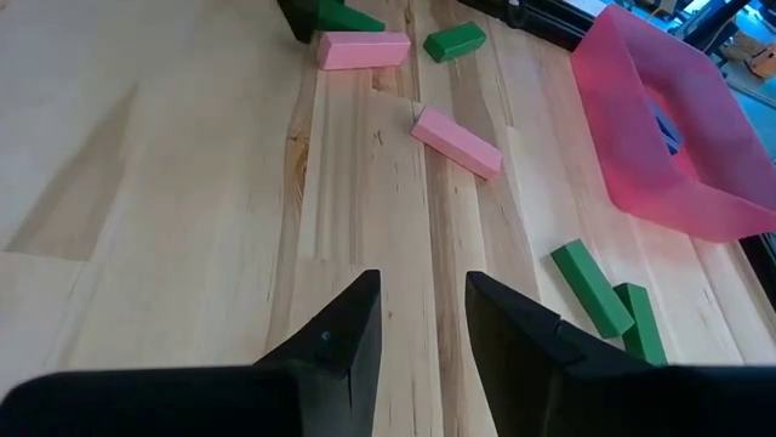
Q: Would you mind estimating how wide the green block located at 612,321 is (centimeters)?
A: 2.5 cm
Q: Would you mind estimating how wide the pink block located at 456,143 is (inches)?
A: 1.0 in
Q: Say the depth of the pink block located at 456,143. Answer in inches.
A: 12.0 in
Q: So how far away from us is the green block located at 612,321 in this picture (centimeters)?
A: 28.4 cm
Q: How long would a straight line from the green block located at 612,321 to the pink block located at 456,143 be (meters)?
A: 0.173 m
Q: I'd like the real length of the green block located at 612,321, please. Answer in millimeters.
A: 73 mm
